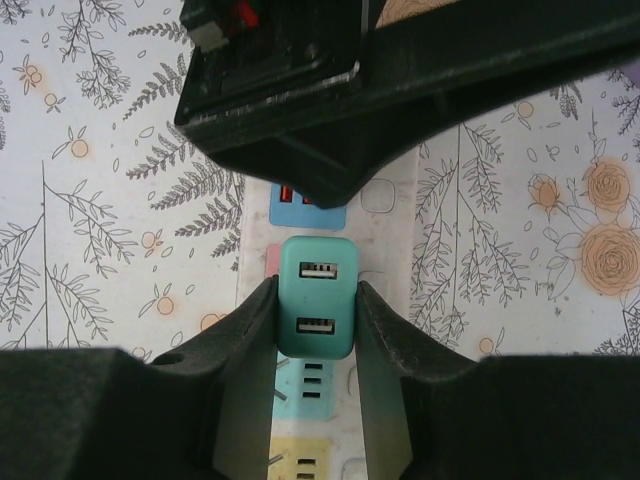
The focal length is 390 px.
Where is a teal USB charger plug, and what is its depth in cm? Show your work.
Location: (318, 265)
Edge pixels: (313, 357), (321, 237)
Size in the image = sqrt((321 - 313)^2 + (357 - 237)^2) = 120 px
Real size ≈ 3.9 cm
Depth = focal length * real size / size in the image = 390 * 3.9 / 120 = 12.7 cm
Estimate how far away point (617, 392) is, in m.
0.032
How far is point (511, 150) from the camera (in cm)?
21.7
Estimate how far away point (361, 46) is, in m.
0.082
